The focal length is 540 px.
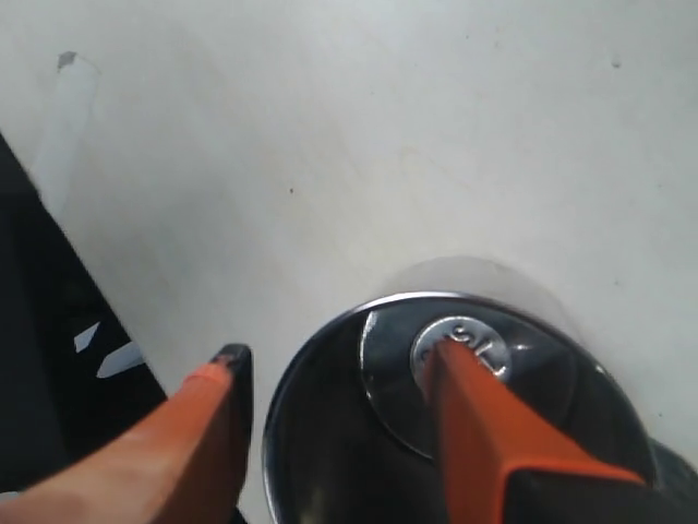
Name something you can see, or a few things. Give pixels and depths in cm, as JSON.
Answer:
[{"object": "steel mug", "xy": [406, 402], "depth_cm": 19.5}]

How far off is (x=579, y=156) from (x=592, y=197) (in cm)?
1.3

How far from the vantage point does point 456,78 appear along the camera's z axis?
0.180 metres

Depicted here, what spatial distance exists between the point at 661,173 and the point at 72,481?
17.1 cm

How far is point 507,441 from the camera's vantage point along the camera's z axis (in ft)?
0.261

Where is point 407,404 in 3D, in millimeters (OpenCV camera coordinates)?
(22, 60, 195)

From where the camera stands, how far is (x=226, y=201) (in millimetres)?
209

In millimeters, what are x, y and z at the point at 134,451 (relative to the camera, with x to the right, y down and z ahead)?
(-29, 29, 74)

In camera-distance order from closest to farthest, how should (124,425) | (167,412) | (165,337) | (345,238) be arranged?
(167,412)
(345,238)
(165,337)
(124,425)

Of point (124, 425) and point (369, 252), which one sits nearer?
point (369, 252)

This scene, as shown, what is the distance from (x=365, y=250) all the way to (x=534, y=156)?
6.5 centimetres

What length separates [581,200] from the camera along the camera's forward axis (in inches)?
6.81

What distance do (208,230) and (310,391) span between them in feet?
0.301

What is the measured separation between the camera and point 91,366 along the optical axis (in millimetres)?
335

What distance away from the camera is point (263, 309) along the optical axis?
0.685 feet

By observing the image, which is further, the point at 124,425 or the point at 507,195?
the point at 124,425

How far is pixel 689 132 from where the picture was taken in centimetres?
16.3

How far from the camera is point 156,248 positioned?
8.65 inches
